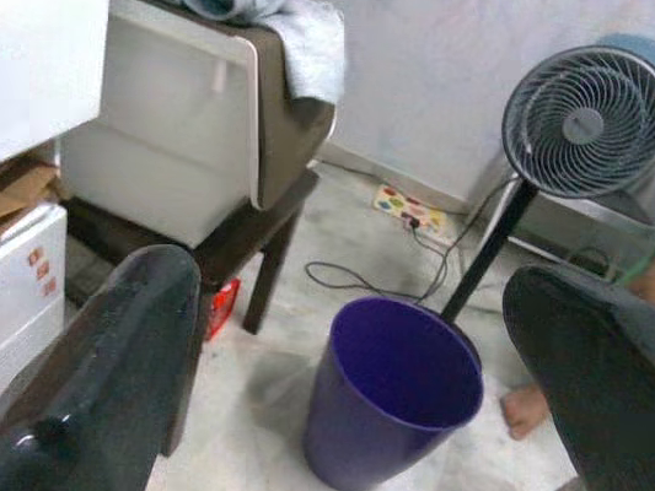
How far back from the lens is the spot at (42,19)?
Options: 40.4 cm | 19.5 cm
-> 40.4 cm
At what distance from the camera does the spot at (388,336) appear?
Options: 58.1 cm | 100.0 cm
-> 100.0 cm
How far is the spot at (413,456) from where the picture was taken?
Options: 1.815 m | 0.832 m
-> 0.832 m
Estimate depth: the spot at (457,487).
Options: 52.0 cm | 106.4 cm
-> 106.4 cm
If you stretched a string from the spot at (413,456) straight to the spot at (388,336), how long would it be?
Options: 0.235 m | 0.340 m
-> 0.235 m
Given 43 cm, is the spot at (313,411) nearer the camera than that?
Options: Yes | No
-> No
